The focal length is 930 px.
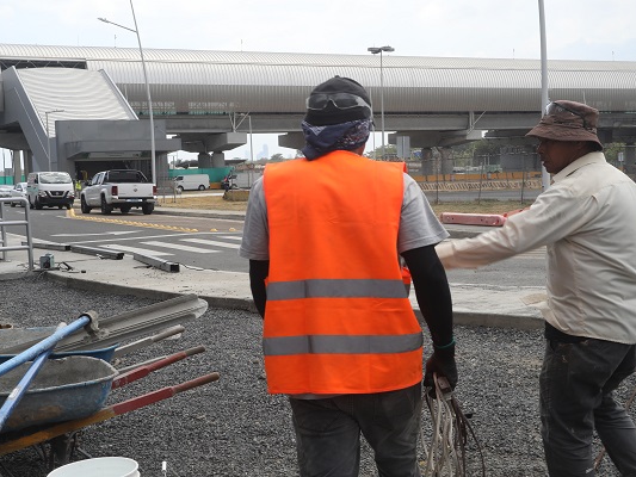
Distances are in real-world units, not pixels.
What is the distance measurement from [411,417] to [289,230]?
0.78m

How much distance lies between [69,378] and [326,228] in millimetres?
2333

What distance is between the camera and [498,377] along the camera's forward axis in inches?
261

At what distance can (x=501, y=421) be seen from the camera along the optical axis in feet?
18.4

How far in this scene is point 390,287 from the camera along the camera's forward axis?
307 centimetres

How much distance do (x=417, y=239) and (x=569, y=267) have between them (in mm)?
978

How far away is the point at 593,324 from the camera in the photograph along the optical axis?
3702mm

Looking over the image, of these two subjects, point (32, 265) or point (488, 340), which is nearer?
point (488, 340)

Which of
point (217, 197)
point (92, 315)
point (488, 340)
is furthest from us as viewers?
point (217, 197)

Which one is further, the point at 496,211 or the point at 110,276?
the point at 496,211

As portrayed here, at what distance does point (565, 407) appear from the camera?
378 cm

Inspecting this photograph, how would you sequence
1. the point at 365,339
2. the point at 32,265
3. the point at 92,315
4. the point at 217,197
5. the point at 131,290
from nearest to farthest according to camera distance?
the point at 365,339
the point at 92,315
the point at 131,290
the point at 32,265
the point at 217,197

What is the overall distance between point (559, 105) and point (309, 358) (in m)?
1.63

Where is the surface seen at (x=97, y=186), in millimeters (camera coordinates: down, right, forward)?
(-2131, -9064, 37889)

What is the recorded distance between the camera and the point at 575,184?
12.2 ft

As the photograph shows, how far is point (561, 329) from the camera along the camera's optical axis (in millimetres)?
3782

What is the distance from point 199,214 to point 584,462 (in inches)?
1257

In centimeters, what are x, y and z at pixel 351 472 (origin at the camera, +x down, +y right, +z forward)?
(79, 11, 314)

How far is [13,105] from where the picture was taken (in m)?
73.2

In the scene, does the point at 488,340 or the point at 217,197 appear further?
the point at 217,197

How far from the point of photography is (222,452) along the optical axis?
17.1 feet

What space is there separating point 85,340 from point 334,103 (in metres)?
2.65

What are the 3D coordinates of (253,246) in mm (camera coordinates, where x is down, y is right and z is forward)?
(27, -225, 3238)
